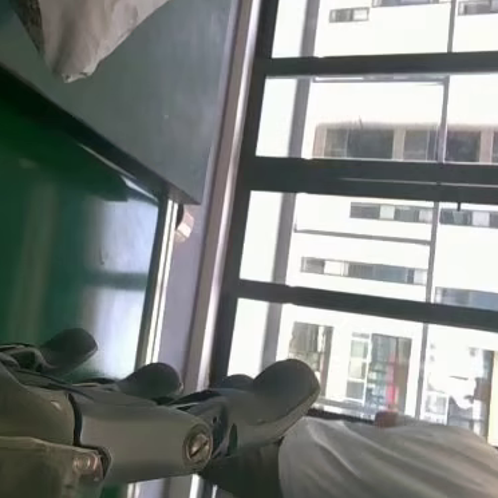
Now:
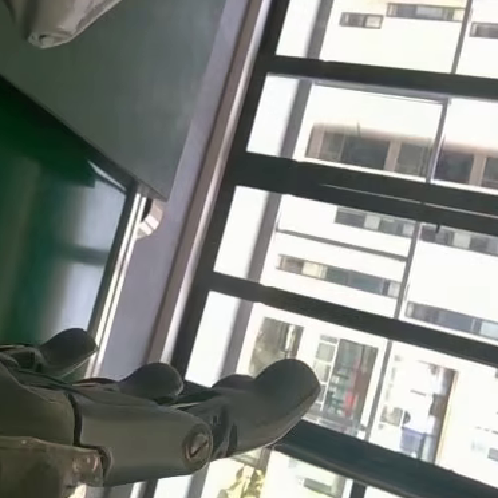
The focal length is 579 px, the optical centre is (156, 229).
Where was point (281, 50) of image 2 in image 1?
[276, 52]
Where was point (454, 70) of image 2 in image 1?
[450, 48]
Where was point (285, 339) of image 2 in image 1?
[317, 341]
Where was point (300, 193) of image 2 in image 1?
[314, 190]
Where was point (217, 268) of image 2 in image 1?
[243, 275]
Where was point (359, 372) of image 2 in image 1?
[396, 365]
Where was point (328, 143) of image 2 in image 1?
[333, 140]
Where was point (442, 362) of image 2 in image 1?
[479, 344]
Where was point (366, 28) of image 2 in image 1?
[354, 21]
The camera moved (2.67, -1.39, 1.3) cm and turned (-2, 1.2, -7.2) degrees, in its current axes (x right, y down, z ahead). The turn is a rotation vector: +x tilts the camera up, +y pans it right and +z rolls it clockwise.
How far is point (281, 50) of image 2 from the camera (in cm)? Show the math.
Same point in image 1: (276, 52)
Lens distortion: small
With the camera's turn undone = (276, 52) rotated by (2, -1.2, 7.2) degrees = (287, 46)
Disparity in x = 287 − 281 = 6 px, too small to triangulate
Depth by eye ≈ 300.7 cm
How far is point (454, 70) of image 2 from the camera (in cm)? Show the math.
Same point in image 1: (450, 48)
Lens distortion: small
With the camera's turn undone = (450, 48) rotated by (2, -1.2, 7.2) degrees = (459, 65)
Disparity in x = 459 − 454 = 5 px, too small to triangulate
Depth by eye ≈ 264.3 cm
